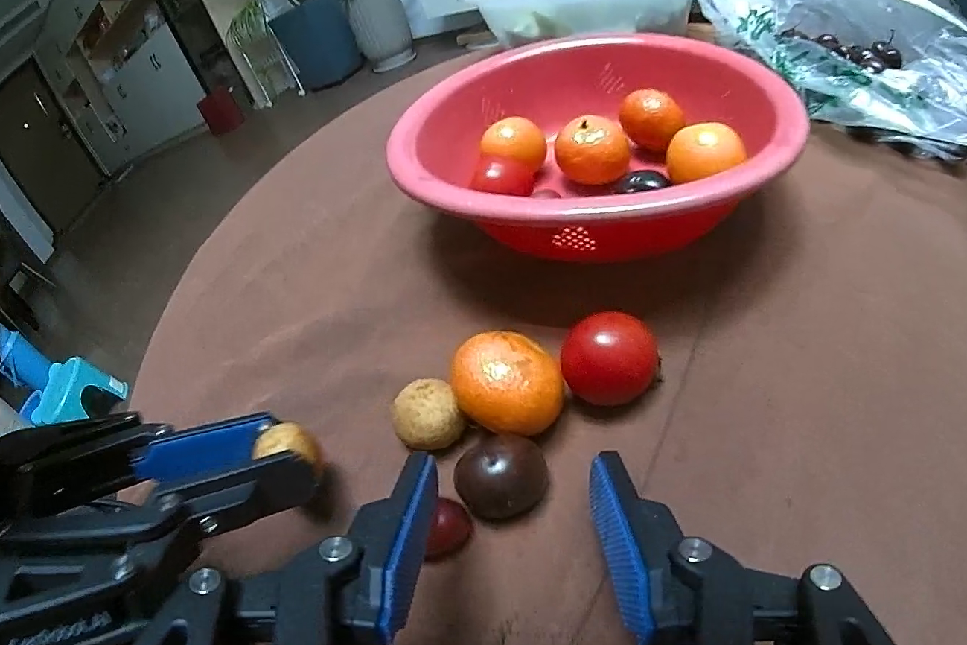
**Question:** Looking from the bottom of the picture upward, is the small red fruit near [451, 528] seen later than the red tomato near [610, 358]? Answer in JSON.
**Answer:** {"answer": "no"}

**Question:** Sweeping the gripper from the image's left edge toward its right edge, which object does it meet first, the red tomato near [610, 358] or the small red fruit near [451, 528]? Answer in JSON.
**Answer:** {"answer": "the small red fruit"}

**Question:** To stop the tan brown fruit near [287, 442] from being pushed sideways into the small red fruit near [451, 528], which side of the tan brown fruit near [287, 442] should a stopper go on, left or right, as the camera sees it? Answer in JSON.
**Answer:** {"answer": "right"}

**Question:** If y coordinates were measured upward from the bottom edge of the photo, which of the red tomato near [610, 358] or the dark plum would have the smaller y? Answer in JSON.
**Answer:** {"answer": "the dark plum"}

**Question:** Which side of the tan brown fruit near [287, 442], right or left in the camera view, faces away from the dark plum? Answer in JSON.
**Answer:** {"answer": "left"}

